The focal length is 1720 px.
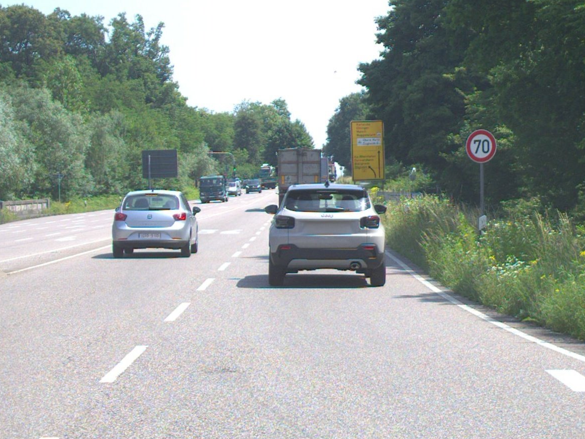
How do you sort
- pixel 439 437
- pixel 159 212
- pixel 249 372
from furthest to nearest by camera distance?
pixel 159 212 → pixel 249 372 → pixel 439 437

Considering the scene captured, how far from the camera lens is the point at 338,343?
1695cm

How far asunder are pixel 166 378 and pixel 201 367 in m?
0.98

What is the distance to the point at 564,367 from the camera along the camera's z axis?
1491cm

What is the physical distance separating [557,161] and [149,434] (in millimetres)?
56153

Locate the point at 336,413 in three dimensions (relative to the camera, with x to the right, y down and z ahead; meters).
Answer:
(0.30, 1.31, 11.67)

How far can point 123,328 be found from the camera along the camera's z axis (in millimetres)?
18453

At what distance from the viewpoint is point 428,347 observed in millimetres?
16562

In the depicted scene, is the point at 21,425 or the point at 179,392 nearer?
the point at 21,425

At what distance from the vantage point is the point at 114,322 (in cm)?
1928

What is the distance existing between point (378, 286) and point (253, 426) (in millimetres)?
15574

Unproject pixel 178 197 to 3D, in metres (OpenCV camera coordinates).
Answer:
(-2.39, -0.46, 36.02)

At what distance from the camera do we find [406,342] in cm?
1700

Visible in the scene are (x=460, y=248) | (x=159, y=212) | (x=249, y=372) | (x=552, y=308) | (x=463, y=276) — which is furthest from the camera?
(x=159, y=212)

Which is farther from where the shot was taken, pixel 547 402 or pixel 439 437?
pixel 547 402

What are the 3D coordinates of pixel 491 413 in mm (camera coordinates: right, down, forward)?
(1371, 1327, 11806)

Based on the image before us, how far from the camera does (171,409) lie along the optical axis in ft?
39.0

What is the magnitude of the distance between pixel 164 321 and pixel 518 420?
27.5 feet

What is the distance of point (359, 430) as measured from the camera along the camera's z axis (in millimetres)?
11100

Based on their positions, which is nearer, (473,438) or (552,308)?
(473,438)

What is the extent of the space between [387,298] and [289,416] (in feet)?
40.0

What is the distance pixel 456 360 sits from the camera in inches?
606

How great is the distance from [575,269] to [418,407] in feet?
27.5
